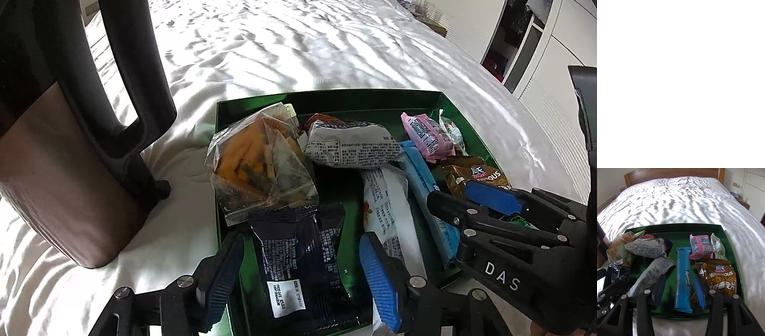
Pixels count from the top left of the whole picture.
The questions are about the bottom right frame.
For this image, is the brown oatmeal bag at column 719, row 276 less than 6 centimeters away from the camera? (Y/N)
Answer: N.
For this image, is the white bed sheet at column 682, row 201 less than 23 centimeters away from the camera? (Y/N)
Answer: N.
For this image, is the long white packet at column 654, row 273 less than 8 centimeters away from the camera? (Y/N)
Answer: N.
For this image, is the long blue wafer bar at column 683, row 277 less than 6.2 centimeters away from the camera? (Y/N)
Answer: N.
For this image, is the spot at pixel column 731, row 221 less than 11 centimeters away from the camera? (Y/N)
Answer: N.
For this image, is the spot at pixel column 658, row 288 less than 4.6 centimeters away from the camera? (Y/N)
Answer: N.
